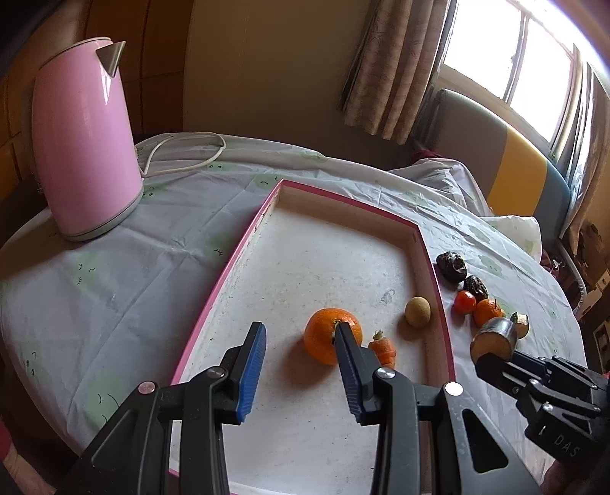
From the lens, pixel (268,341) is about 165 mm away.
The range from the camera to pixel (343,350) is 97 mm.
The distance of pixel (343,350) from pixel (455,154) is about 1108 mm.
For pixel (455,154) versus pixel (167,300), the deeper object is pixel (455,154).
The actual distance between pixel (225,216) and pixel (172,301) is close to 123 mm.
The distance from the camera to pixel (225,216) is 257 mm.
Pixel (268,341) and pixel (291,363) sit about 23 mm from each other.
